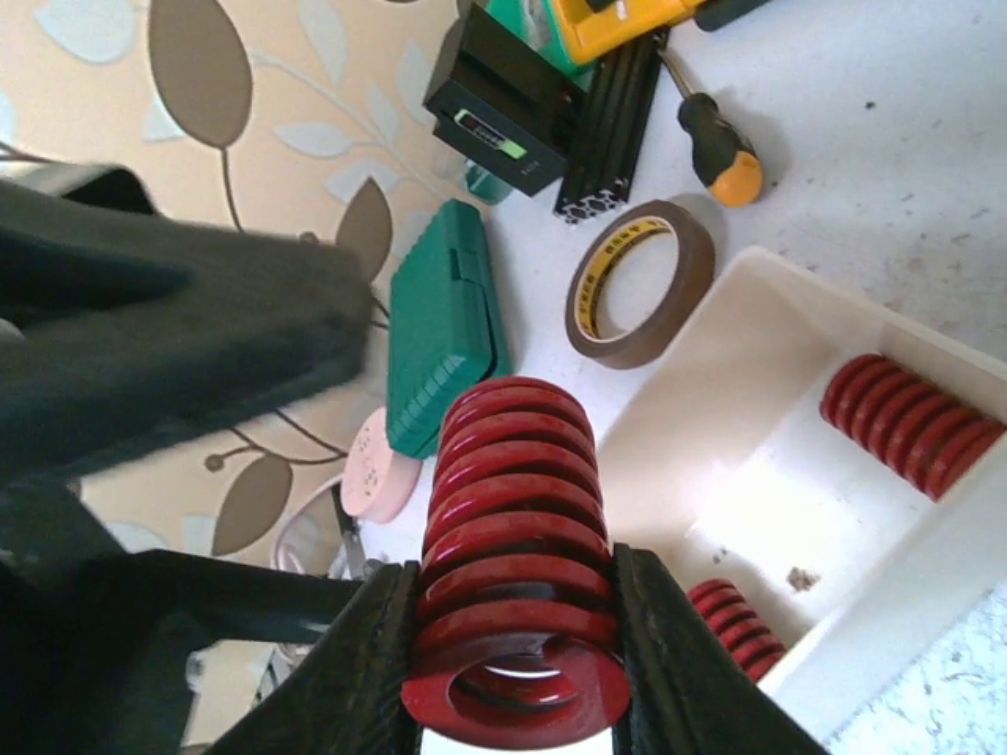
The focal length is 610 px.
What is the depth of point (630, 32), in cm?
43.5
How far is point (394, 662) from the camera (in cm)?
6.7
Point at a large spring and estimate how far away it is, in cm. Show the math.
Pixel: (515, 669)
Endpoints: (424, 550), (609, 577)
Size in the image = sqrt((609 - 424)^2 + (577 - 550)^2) = 187 px
Real size ≈ 2.6 cm
Distance = focal length * real size / size in the image = 610 * 2.6 / 187 = 8.5 cm
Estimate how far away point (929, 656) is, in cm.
19.0
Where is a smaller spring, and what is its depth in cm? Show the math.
Pixel: (914, 425)
Endpoints: (878, 457), (932, 386)
Size in the image = sqrt((932 - 878)^2 + (457 - 386)^2) = 89 px
Real size ≈ 2.8 cm
Distance = focal length * real size / size in the image = 610 * 2.8 / 89 = 19.2 cm
